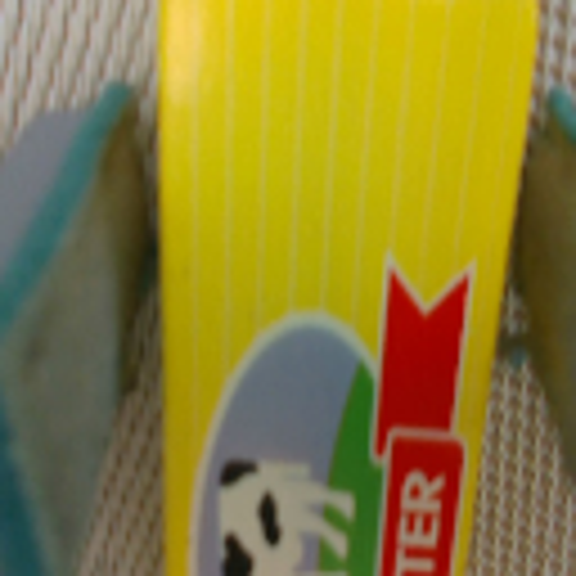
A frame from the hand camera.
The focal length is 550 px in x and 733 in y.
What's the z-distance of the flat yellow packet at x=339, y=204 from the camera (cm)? About 4.3 cm from the camera.
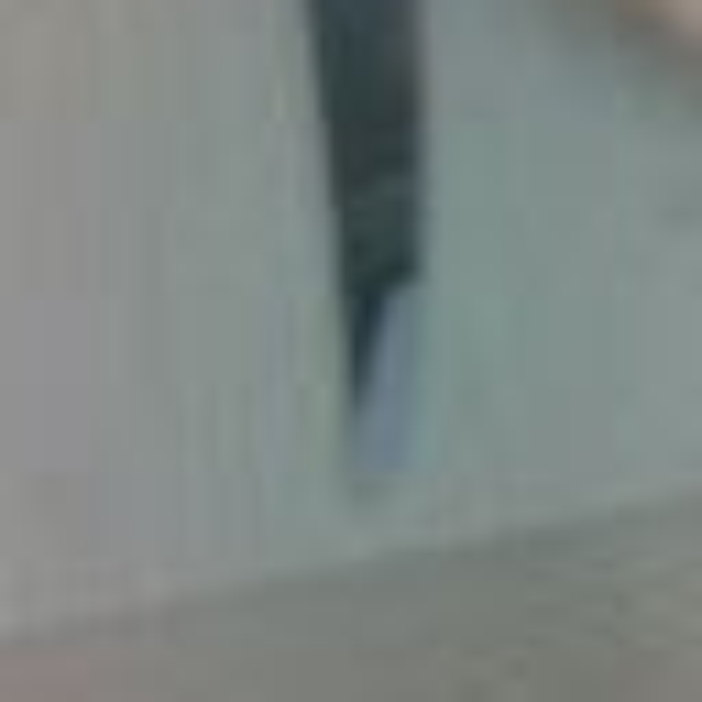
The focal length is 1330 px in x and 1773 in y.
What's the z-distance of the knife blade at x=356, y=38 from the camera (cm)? About 18.3 cm from the camera.
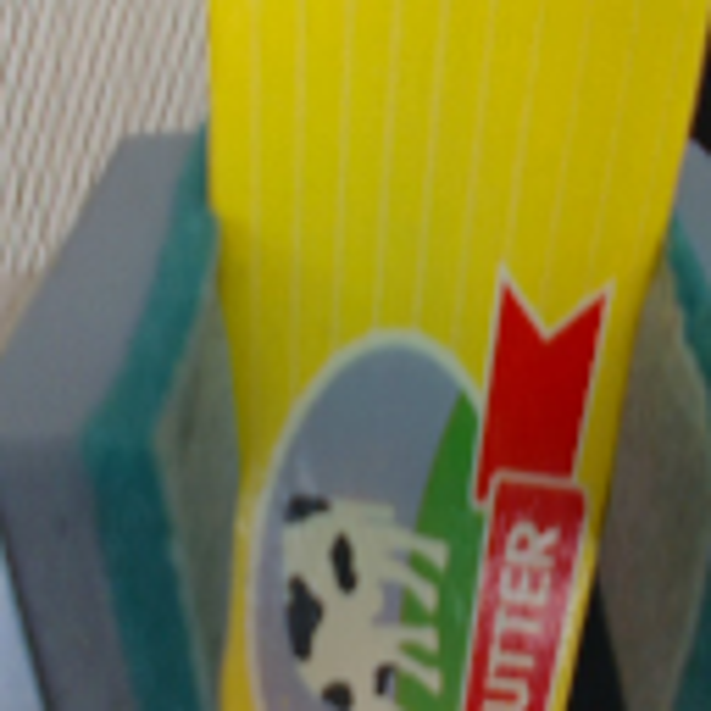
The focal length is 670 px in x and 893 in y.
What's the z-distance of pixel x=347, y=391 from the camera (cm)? About 6.6 cm from the camera.
